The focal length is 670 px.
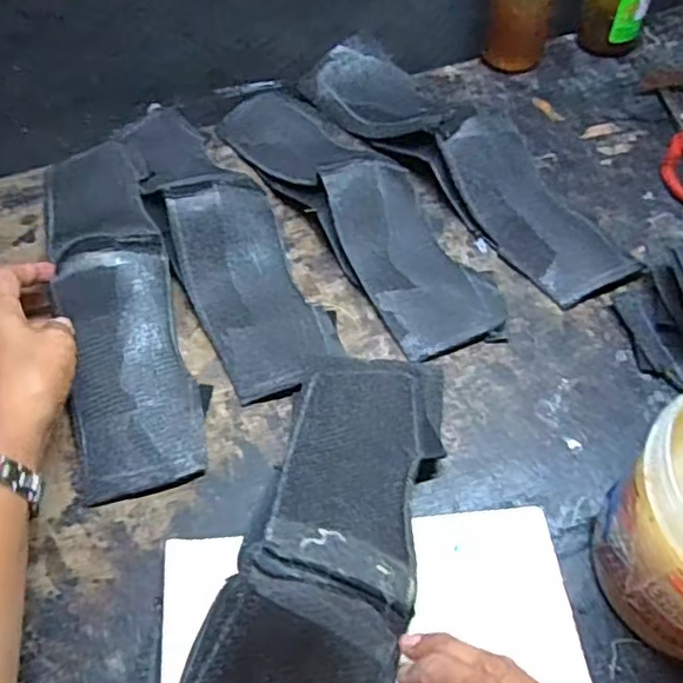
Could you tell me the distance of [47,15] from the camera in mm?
563

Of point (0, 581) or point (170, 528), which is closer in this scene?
point (0, 581)

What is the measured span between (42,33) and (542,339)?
1.595ft

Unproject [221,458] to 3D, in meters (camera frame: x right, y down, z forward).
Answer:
(-0.079, 0.078, 0.442)

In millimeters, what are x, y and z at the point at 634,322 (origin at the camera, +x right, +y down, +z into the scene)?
(216, -14, 494)

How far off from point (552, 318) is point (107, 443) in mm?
332

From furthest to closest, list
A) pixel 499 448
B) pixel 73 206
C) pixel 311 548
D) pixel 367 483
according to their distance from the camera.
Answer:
pixel 73 206 > pixel 499 448 > pixel 367 483 > pixel 311 548

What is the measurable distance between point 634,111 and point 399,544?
1.666 feet

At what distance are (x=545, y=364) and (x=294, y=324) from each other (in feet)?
0.607

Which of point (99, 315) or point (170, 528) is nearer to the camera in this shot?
point (170, 528)

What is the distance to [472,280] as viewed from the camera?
0.515 m

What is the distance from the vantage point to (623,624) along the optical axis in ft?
1.238

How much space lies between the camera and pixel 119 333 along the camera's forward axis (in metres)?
0.471

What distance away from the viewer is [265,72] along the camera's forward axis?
66.6 centimetres

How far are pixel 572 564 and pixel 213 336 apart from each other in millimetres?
286

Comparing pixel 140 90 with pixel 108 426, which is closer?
pixel 108 426

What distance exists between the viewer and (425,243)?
1.762ft

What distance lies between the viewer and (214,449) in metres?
0.446

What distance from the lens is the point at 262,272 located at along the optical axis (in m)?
0.524

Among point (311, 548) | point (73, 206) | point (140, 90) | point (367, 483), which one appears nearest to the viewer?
point (311, 548)

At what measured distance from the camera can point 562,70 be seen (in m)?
0.688

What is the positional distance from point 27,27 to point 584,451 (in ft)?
1.830

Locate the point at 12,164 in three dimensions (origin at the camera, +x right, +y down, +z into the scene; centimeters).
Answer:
(-32.2, -17.3, 65.6)
